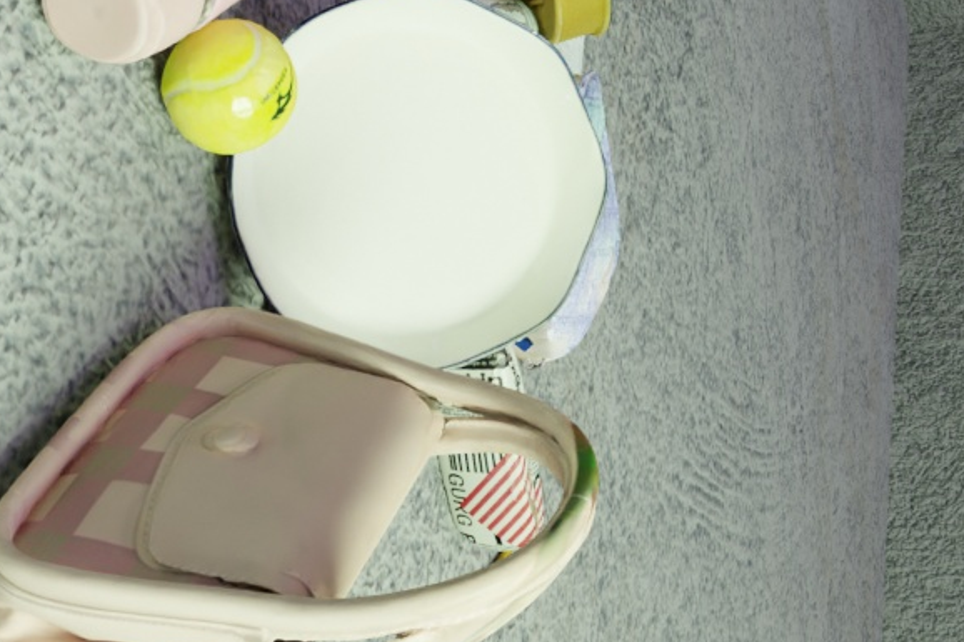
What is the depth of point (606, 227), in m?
1.051
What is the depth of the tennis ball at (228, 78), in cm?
74.3
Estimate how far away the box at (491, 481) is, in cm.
100.6
